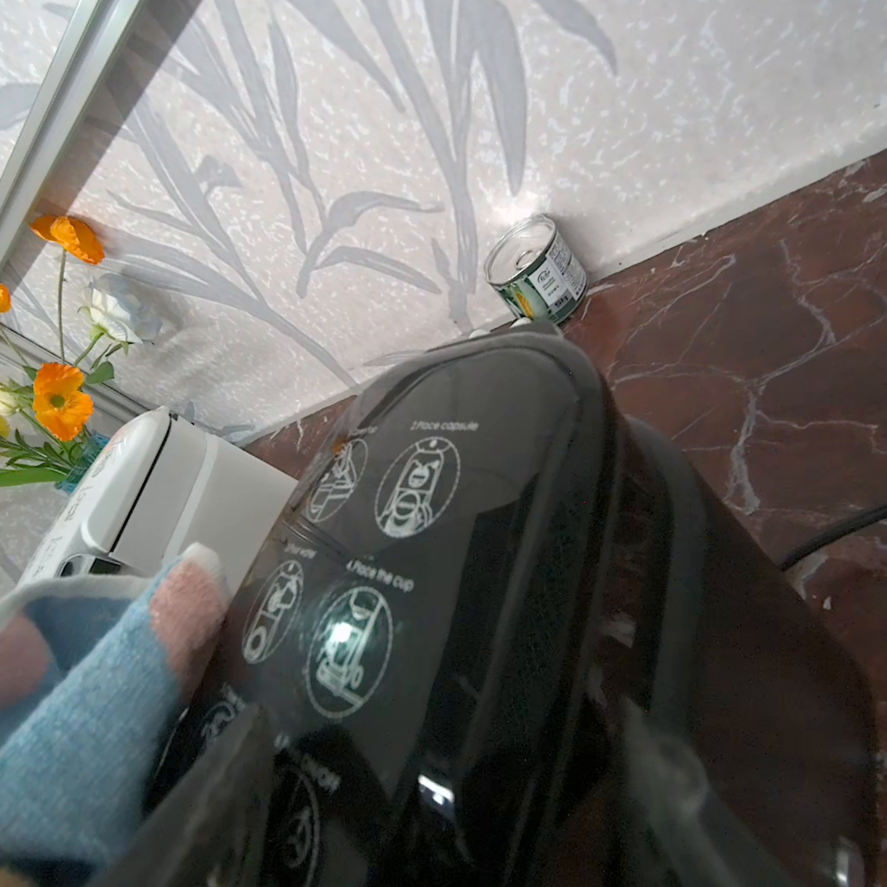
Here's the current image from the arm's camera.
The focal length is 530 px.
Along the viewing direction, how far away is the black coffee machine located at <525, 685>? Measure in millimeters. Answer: That's 85 mm.
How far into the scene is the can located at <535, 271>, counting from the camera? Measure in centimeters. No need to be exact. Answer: 45 cm, roughly.
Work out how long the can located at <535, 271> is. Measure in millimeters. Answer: My estimate is 94 mm.
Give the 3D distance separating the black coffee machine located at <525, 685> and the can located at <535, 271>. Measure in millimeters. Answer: ~403 mm
